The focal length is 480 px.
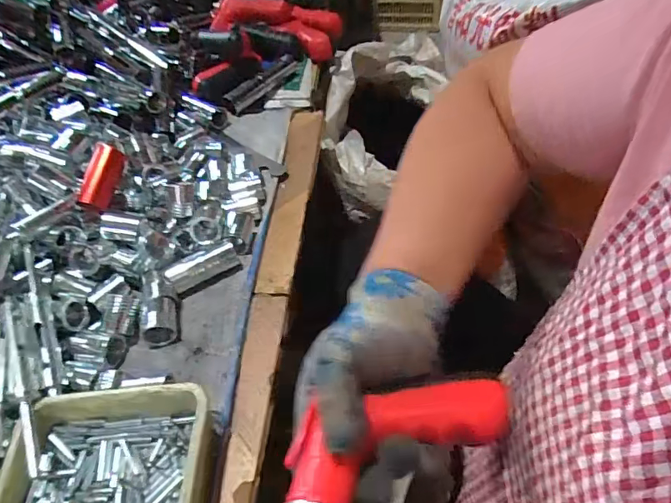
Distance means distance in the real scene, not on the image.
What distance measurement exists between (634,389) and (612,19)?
198 mm

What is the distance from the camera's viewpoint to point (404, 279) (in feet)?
1.025

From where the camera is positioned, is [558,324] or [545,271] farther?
[545,271]

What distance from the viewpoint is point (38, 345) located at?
38.0cm

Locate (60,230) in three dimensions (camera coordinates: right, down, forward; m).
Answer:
(-0.260, -0.020, 0.454)

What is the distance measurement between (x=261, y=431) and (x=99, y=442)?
12.0 cm

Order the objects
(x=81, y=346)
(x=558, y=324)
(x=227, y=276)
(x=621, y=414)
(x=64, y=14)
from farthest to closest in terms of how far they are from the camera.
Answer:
(x=64, y=14), (x=227, y=276), (x=81, y=346), (x=558, y=324), (x=621, y=414)

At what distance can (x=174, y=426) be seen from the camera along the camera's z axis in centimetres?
35.9

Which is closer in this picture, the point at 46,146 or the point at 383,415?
the point at 383,415

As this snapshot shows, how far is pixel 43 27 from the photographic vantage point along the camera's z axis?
0.681 metres

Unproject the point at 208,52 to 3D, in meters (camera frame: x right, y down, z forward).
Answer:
(-0.188, -0.295, 0.705)

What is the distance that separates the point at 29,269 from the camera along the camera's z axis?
16.80 inches

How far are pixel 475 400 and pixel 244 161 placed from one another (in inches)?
14.92

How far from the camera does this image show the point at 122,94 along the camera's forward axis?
1.931 ft

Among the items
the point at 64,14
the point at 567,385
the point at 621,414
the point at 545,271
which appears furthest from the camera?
the point at 545,271

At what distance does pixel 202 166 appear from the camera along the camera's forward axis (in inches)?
21.61

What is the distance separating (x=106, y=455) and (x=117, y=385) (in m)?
0.050

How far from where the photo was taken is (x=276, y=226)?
0.514m

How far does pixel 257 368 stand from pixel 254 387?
16 mm

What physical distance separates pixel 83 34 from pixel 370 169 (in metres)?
0.451

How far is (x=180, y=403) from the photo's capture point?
35.5 centimetres

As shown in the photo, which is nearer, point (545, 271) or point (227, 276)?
point (227, 276)

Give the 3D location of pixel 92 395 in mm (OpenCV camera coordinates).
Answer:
(-178, 106, 352)
